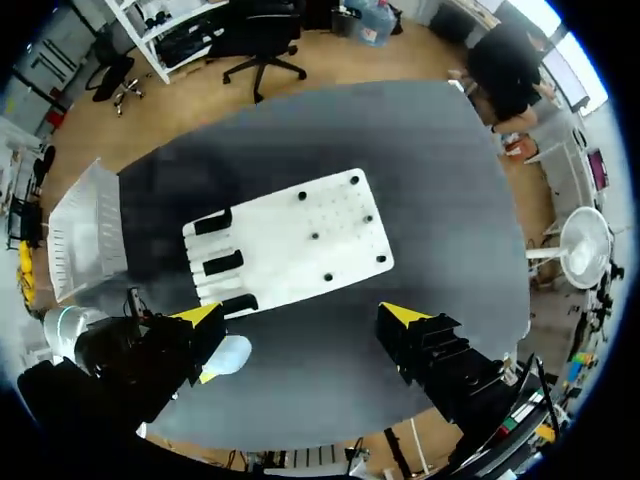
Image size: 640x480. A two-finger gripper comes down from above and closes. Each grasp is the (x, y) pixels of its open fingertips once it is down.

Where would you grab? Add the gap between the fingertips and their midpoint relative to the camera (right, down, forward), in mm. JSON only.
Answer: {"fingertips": [[214, 210], [221, 237]], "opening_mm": 42, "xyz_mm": [-132, -13, 291]}

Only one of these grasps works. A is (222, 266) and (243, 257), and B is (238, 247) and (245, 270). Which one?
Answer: B

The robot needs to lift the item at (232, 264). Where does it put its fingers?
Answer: [[224, 249], [231, 277]]

